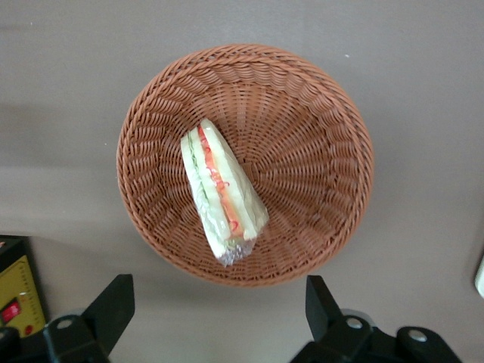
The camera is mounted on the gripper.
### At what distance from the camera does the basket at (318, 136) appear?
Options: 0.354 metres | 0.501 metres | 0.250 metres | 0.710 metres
0.354 metres

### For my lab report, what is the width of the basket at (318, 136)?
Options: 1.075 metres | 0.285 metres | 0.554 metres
0.285 metres

